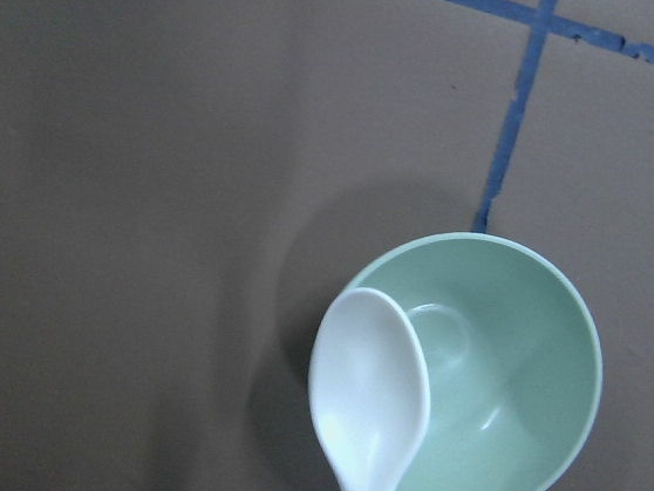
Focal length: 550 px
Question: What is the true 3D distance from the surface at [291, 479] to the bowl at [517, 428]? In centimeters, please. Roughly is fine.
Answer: 13 cm.

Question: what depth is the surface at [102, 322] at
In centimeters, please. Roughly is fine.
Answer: 30 cm.

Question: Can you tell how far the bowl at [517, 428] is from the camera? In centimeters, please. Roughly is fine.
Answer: 28 cm.

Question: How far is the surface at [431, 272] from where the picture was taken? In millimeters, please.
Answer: 280 mm.

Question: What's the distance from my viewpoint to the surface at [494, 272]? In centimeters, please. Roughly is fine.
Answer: 27 cm.

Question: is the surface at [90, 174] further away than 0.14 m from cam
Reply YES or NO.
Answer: YES.

